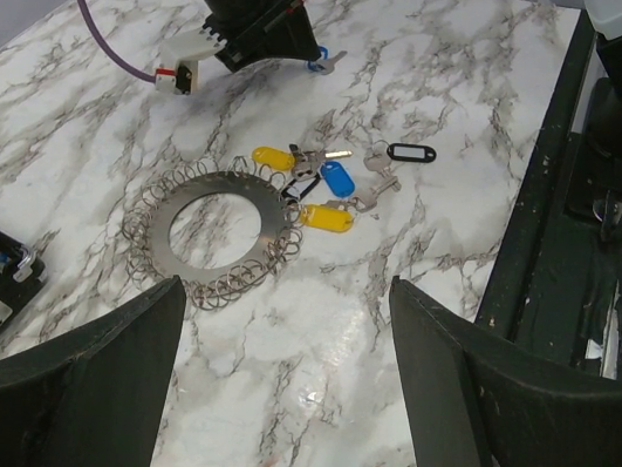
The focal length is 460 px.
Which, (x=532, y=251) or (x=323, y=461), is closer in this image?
(x=323, y=461)

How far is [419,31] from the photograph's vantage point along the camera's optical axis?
1.908 feet

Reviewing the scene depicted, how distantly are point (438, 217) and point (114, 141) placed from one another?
35.6 centimetres

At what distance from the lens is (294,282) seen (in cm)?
38.4

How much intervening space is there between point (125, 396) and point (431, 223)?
34.4cm

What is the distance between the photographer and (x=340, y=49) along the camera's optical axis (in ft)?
1.87

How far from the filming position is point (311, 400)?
32.7cm

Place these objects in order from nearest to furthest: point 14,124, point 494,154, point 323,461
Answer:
point 323,461 < point 494,154 < point 14,124

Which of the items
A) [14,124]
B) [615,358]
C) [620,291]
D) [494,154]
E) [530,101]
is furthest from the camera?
[14,124]

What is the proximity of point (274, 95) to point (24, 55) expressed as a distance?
378 millimetres

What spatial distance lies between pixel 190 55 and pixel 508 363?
0.44 meters

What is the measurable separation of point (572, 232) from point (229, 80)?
1.329ft

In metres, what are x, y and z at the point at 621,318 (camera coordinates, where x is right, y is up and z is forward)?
(0.232, -0.063, 0.342)

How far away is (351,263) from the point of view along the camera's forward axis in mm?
390

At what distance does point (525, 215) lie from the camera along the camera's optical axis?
0.41 metres

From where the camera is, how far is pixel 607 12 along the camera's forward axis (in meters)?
0.32

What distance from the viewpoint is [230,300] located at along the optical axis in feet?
1.24

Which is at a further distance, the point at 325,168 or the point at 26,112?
the point at 26,112

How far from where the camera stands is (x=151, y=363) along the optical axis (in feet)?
0.39

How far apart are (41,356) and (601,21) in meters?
0.39

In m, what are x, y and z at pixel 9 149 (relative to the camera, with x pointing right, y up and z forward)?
(-0.340, 0.095, 0.509)

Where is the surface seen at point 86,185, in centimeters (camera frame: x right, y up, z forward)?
(-23.2, 4.9, 46.7)

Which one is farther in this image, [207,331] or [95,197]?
[95,197]
